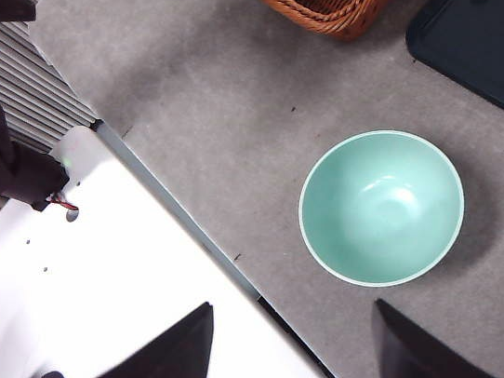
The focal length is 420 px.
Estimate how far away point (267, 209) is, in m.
0.40
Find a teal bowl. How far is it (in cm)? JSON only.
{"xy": [381, 208], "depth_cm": 36.1}
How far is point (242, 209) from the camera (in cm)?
41.2
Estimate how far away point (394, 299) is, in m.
0.34
